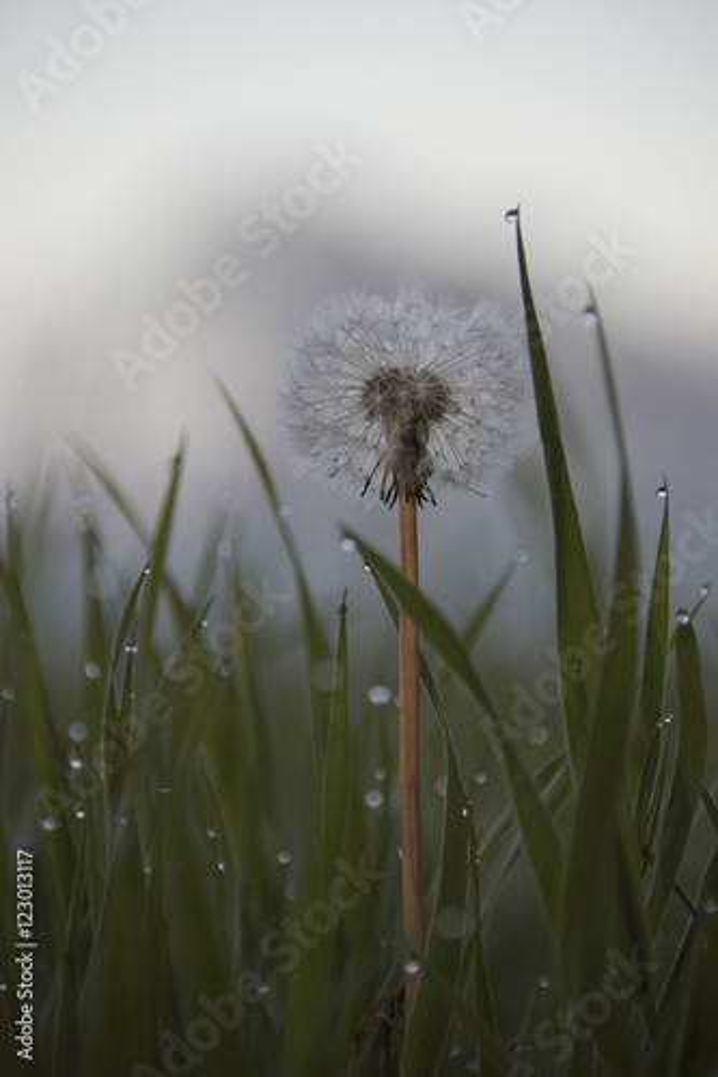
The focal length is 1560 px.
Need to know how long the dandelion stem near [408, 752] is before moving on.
Approximately 10.2 centimeters
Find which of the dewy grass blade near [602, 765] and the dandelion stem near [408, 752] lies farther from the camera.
The dandelion stem
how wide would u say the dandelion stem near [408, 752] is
Approximately 0.3 centimeters
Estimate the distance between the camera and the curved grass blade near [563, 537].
Approximately 27.6 centimeters
